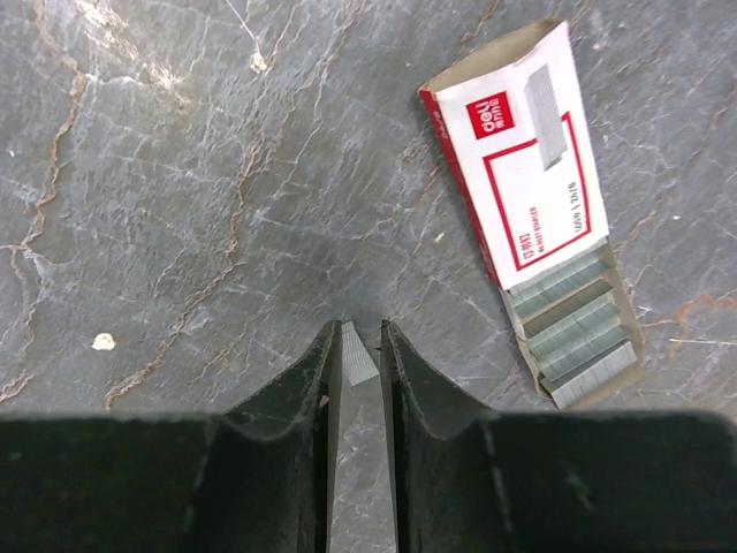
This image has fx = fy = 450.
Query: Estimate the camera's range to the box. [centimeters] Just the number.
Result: 11.0
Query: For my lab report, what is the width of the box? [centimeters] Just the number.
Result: 3.9
